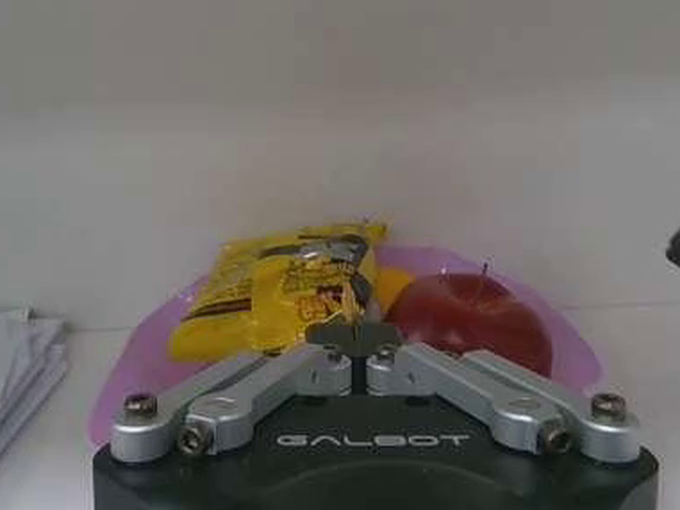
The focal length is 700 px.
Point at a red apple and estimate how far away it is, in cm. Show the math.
Pixel: (459, 312)
Endpoints: (399, 296), (544, 331)
Apparent size = √((544 − 399)² + (331 − 296)²) = 149 px
True size ≈ 6.4 cm
Distance = focal length × true size / apparent size = 700 × 6.4 / 149 = 30.1 cm
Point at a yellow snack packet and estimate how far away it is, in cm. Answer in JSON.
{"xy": [273, 286], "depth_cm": 32.4}
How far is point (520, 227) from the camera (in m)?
0.408
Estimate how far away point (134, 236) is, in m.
0.419
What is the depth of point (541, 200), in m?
0.400
